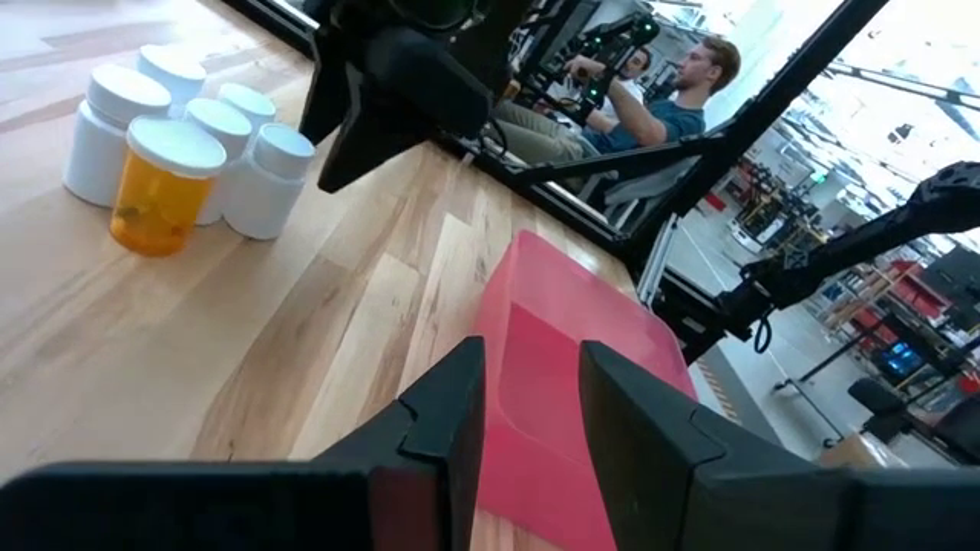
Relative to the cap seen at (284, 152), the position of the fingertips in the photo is lower.
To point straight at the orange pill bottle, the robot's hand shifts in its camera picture up.
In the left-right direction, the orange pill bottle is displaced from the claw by 17.3 centimeters left.
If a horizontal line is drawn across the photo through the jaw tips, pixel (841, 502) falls below it.
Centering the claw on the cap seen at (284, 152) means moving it 14.5 centimeters left and 2.4 centimeters up.
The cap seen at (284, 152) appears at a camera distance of 31.4 centimeters.
